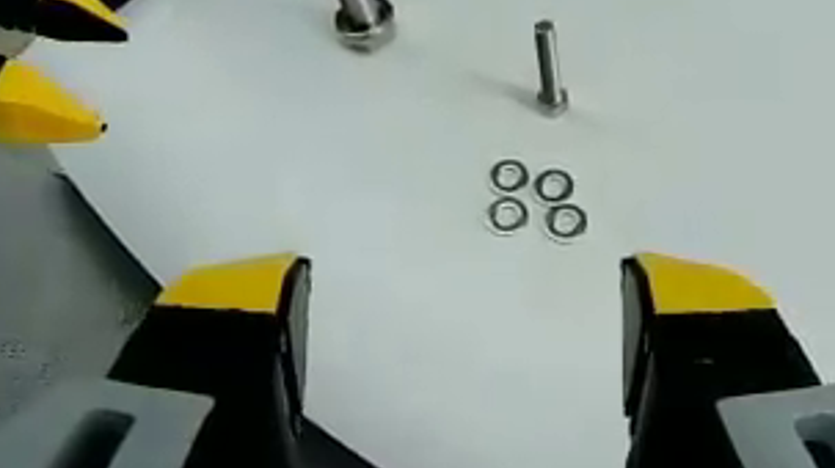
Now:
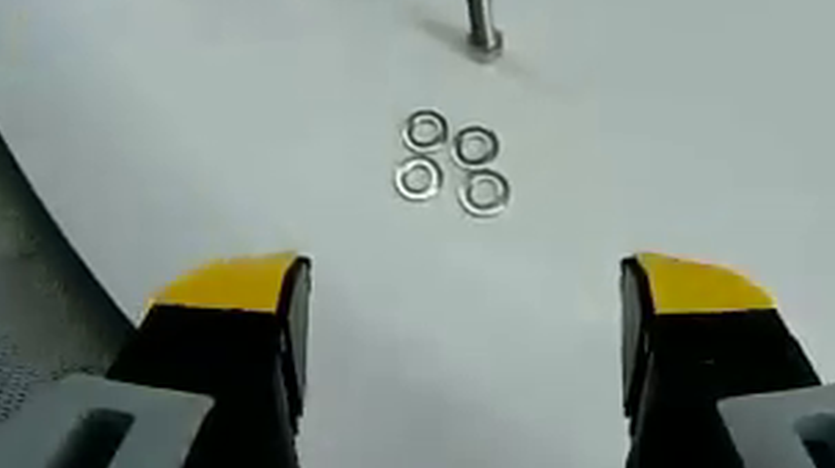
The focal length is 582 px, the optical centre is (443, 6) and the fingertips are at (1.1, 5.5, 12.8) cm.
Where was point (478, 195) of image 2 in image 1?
[560, 226]
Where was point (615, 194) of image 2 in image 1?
[678, 214]
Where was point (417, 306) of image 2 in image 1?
[512, 322]
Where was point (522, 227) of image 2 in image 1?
[601, 250]
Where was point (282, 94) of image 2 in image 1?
[374, 156]
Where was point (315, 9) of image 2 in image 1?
[395, 83]
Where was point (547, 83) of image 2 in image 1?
[612, 131]
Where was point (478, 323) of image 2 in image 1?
[568, 331]
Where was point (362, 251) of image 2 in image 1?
[457, 279]
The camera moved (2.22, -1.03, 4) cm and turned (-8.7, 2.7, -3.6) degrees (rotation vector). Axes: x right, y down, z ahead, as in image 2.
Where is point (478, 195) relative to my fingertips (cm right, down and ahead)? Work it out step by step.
In image 1: (560, 226)
Lens distortion: too large to triangulate
Depth by eye ≈ 21.9 cm
Right of the camera ≈ 1.4 cm
Down from the camera ≈ 7.4 cm
From the fingertips = (right, down, depth) - fingertips = (1.4, 7.4, 21.9) - (1.1, 5.5, 12.8) = (0.3, 1.9, 9.1) cm
Would the fingertips close on that exact spot? no
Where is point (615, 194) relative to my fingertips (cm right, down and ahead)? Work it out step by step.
In image 1: (678, 214)
Lens distortion: too large to triangulate
Depth by eye ≈ 21.1 cm
Right of the camera ≈ 6.7 cm
Down from the camera ≈ 7.3 cm
From the fingertips = (right, down, depth) - fingertips = (6.7, 7.3, 21.1) - (1.1, 5.5, 12.8) = (5.6, 1.8, 8.3) cm
Would the fingertips close on that exact spot? no
